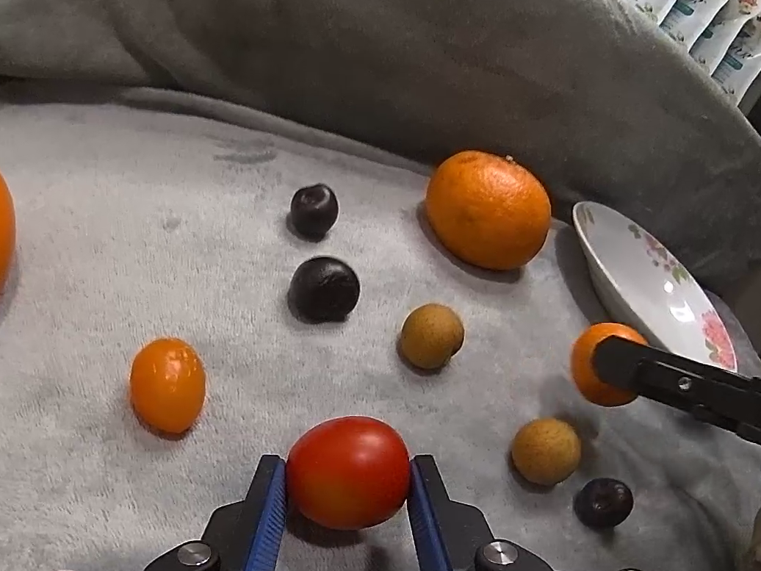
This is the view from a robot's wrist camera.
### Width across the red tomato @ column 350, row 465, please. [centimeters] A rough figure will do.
about 3 centimeters

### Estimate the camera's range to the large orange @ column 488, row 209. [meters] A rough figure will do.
about 0.21 meters

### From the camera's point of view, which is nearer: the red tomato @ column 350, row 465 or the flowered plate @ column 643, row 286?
the red tomato

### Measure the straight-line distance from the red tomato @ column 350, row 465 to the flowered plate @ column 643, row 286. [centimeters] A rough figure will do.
about 33 centimeters

